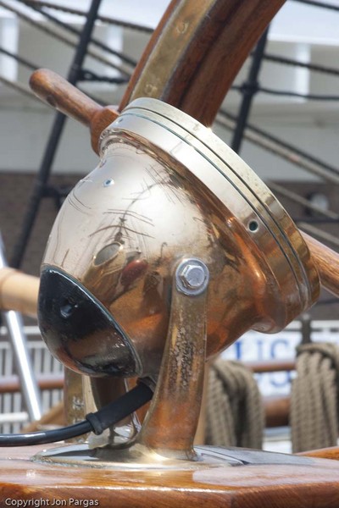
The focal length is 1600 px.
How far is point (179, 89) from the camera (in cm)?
146.5
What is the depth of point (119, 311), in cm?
127.2
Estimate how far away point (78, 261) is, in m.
1.285
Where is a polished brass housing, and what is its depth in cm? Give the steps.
Position in the image: (167, 229)
Edge pixels: (63, 206), (317, 287)
Apparent size = √((317 - 63)² + (287 - 206)²) = 267 px
Actual size ≈ 21.5 cm
Depth = focal length × actual size / apparent size = 1600 × 21.5 / 267 = 128.8 cm
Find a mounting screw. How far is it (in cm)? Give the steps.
Position in the image: (191, 277)
Edge pixels: (190, 295), (193, 257)
Apparent size = √((193 - 190)² + (295 - 257)²) = 38 px
Actual size ≈ 3.0 cm
Depth = focal length × actual size / apparent size = 1600 × 3.0 / 38 = 126.3 cm
